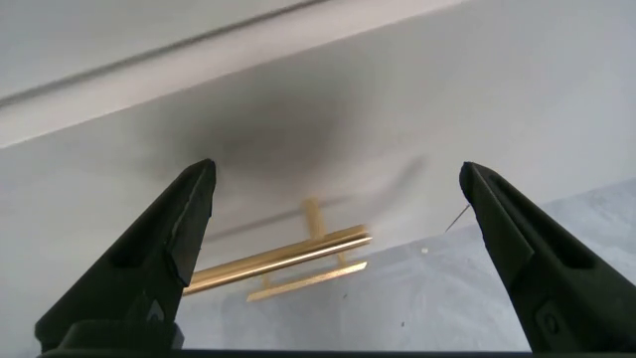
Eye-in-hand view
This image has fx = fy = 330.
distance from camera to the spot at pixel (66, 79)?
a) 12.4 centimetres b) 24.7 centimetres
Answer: a) 12.4 centimetres
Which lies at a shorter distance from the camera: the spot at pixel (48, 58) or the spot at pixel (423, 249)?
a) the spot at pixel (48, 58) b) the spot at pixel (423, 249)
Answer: a) the spot at pixel (48, 58)
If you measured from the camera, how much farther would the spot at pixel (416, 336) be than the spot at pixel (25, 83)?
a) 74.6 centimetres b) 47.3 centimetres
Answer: b) 47.3 centimetres
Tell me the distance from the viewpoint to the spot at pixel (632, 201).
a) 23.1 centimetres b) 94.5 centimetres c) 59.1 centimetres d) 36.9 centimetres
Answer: c) 59.1 centimetres
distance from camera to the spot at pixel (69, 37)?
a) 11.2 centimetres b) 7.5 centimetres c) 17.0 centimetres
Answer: a) 11.2 centimetres
